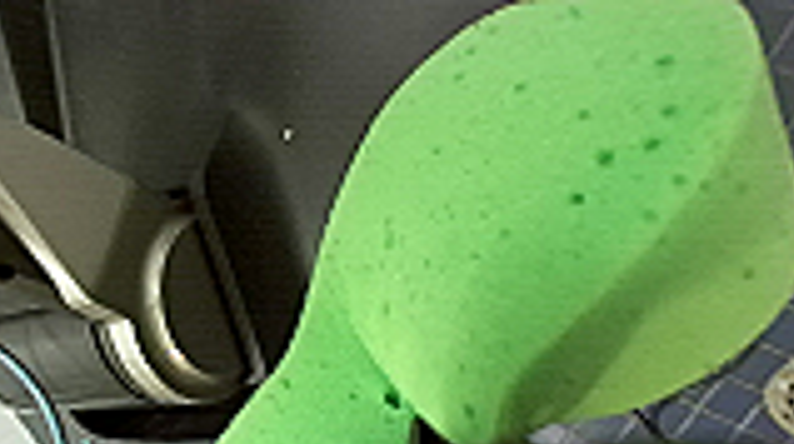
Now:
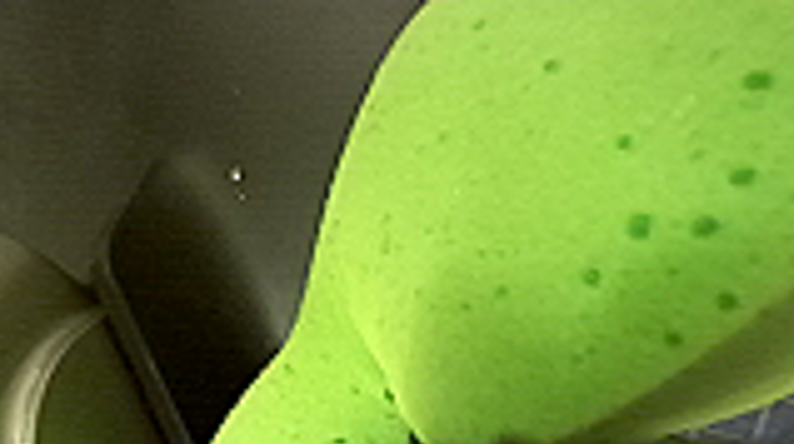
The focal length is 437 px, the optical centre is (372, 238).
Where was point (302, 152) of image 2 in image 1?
[336, 126]
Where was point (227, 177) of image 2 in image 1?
[281, 135]
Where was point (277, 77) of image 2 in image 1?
[325, 68]
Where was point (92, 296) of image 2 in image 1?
[188, 207]
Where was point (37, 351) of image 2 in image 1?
[158, 237]
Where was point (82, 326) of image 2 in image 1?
[182, 225]
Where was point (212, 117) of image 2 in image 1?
[274, 88]
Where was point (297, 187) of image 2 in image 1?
[329, 150]
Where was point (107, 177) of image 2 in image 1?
[183, 111]
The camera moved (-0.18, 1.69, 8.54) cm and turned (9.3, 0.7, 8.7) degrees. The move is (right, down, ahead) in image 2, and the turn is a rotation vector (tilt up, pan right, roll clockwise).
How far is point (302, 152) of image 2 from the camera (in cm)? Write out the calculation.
Match in image 1: (336, 126)
Lens distortion: small
Corrected for the turn = (336, 126) rotated by (-9.3, -0.7, -8.7) degrees = (321, 206)
Disparity in y = 206 - 152 = 54 px
Pixels from centre = 206 - 238 = -32 px
Depth = (focal length · move down - pixels from centre · move ahead) / disparity = (437 · 1.69 - (-32) · 8.54) / 54 = (738.53 - (-273.28)) / 54 = 1011.81 / 54 = 18.7 cm
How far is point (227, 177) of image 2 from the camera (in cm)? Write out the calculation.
Match in image 1: (281, 135)
Lens distortion: small
Corrected for the turn = (281, 135) rotated by (-9.3, -0.7, -8.7) degrees = (269, 222)
Disparity in y = 222 - 177 = 45 px
Pixels from centre = 222 - 238 = -16 px
Depth = (focal length · move down - pixels from centre · move ahead) / disparity = (437 · 1.69 - (-16) · 8.54) / 45 = (738.53 - (-136.64)) / 45 = 875.17 / 45 = 19.4 cm
